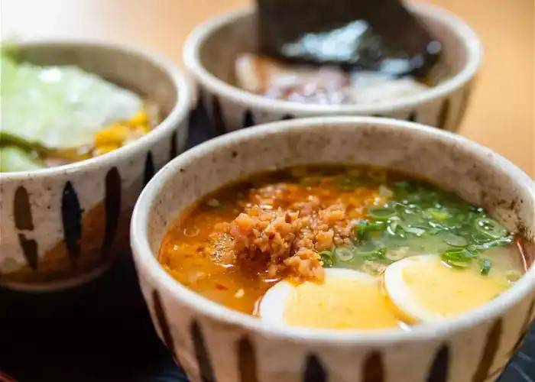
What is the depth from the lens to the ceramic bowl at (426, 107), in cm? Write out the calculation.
Opposite edges: (183, 62), (481, 62)
Real size across the line of sight ≈ 14.4 cm
Size in pixels = 481 − 183 = 298 px
Focal length ≈ 910 px
Distance from the camera = focal length × real size / size in pixels = 910 × 14.4 / 298 = 44.0 cm
